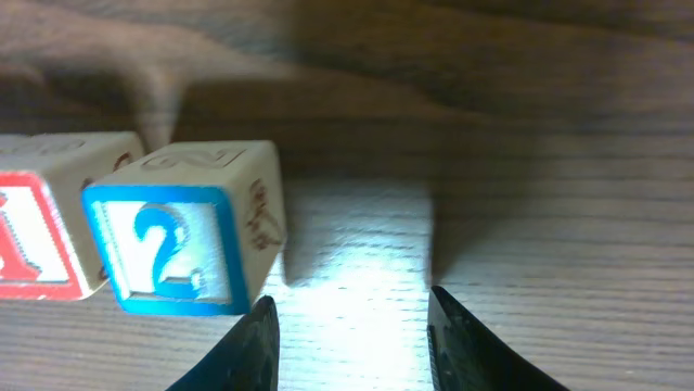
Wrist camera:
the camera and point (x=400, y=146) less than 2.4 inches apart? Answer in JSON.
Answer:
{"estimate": false}
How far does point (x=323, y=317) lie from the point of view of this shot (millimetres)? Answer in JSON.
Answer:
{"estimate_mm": 110}
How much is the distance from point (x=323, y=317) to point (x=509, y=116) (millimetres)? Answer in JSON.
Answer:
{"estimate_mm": 78}
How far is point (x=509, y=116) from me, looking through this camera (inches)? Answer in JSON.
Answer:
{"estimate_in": 3.2}
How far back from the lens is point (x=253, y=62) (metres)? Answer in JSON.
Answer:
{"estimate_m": 0.082}
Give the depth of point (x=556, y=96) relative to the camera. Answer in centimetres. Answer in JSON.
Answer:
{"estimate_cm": 7.9}
